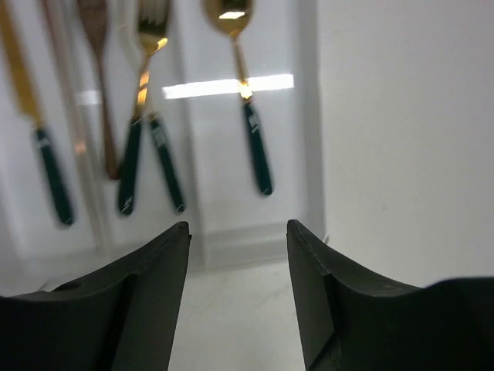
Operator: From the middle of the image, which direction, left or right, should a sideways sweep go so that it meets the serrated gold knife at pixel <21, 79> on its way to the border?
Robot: left
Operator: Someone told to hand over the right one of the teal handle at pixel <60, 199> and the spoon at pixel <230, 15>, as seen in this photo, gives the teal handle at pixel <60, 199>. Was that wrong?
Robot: yes
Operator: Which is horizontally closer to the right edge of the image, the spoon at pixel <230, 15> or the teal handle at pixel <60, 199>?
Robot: the spoon
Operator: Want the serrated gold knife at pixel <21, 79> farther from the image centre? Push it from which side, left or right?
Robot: right
